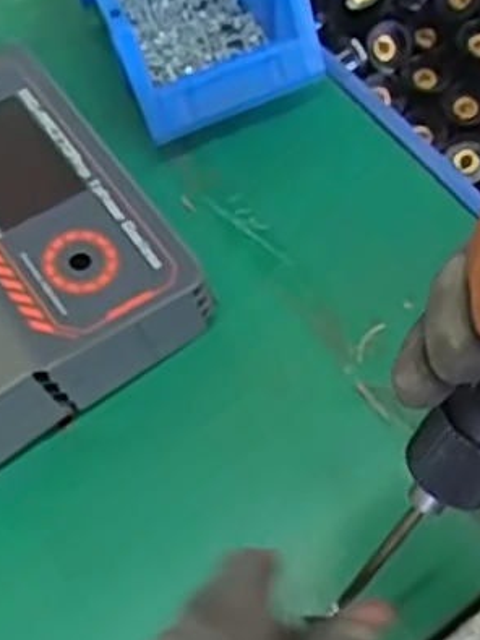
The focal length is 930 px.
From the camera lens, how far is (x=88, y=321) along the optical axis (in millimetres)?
425

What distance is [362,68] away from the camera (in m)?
0.567

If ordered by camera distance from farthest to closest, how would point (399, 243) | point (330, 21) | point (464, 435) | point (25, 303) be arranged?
point (330, 21)
point (399, 243)
point (25, 303)
point (464, 435)

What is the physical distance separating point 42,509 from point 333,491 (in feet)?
0.475

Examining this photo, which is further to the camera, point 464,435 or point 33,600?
point 33,600

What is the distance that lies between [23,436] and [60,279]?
79 mm

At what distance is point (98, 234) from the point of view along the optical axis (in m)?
0.446

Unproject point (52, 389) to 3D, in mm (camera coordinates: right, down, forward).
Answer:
(-87, 33, 430)

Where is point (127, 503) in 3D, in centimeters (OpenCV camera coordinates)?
(-5.6, 9.1, 45.4)

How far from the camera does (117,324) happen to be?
428mm

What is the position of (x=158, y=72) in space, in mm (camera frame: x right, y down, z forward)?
(-48, -145, 553)

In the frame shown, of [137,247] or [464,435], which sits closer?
[464,435]

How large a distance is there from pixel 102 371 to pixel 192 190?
0.406 ft

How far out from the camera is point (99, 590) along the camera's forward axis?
1.450 ft

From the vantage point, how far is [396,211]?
0.506 metres

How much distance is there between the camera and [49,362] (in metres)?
0.415

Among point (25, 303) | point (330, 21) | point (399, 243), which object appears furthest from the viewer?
point (330, 21)

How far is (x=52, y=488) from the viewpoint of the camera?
18.26 inches

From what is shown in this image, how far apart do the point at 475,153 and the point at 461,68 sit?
0.052m

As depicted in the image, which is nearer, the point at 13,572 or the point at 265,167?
the point at 13,572

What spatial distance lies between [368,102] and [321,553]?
264mm

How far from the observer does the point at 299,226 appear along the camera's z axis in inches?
20.13

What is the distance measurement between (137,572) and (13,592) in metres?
0.061
